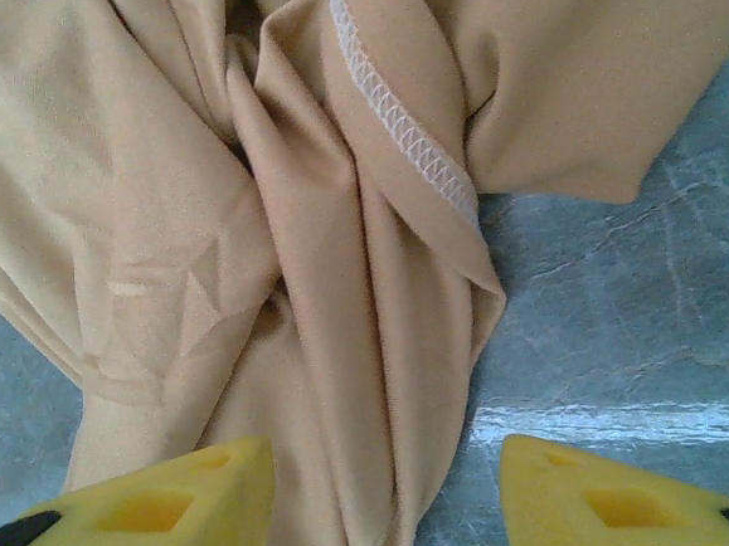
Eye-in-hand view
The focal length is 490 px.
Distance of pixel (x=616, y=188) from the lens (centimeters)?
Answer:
10.8 cm
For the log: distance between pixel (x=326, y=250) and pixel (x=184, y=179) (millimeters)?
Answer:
41 mm
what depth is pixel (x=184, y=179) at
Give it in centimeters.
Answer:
12.6 cm
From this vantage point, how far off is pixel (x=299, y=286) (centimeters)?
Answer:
12.2 cm
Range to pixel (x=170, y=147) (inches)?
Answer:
5.0 in
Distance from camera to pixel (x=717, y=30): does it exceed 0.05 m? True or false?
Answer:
True
